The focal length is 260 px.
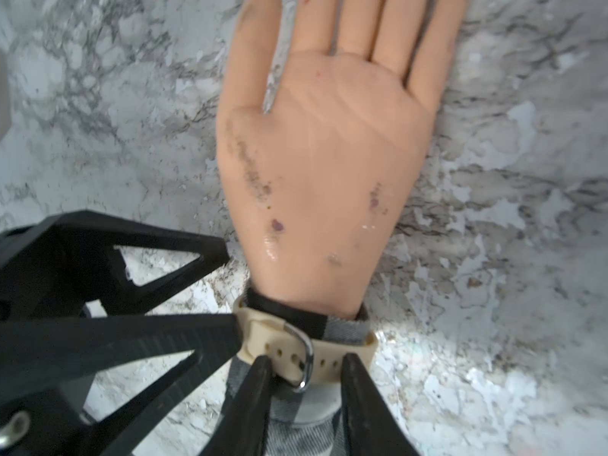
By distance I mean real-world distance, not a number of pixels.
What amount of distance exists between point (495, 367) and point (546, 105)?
0.330ft

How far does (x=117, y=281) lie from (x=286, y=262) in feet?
0.323

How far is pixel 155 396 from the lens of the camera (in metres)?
0.089

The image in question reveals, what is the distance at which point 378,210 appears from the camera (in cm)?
9.5

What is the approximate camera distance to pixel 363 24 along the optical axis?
95mm

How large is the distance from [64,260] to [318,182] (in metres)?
0.124

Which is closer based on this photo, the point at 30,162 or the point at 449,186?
the point at 449,186

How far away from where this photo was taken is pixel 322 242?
0.315 ft

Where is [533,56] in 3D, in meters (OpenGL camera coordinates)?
(0.086, 0.060, -0.097)

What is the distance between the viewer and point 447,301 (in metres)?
0.117

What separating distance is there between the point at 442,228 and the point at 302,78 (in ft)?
0.275

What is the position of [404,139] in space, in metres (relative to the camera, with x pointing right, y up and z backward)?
(0.037, 0.030, -0.093)

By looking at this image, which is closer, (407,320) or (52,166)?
(407,320)

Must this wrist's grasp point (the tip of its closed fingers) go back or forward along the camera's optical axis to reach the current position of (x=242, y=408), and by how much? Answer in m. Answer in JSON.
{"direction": "back", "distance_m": 0.026}

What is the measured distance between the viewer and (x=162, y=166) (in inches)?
7.71

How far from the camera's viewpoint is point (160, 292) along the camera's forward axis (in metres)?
0.145

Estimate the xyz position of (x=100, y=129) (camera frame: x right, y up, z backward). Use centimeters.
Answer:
(-18.7, 8.4, -23.0)

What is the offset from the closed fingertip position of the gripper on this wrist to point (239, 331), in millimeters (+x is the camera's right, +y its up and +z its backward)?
(-24, 12, -5)

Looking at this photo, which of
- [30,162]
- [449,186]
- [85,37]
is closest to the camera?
[449,186]

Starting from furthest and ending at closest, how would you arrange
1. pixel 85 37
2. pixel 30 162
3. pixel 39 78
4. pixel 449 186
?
pixel 30 162
pixel 39 78
pixel 85 37
pixel 449 186

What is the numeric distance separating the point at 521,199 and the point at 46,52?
42.5 cm

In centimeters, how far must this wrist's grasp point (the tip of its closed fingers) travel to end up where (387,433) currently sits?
4.0

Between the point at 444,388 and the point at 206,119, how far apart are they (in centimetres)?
19.8

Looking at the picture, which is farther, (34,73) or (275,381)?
(34,73)

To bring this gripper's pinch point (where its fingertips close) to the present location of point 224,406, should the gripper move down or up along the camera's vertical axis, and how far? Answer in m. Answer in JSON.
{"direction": "down", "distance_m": 0.019}

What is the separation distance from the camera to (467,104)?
10.7cm

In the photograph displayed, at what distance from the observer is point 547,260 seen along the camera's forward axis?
101mm
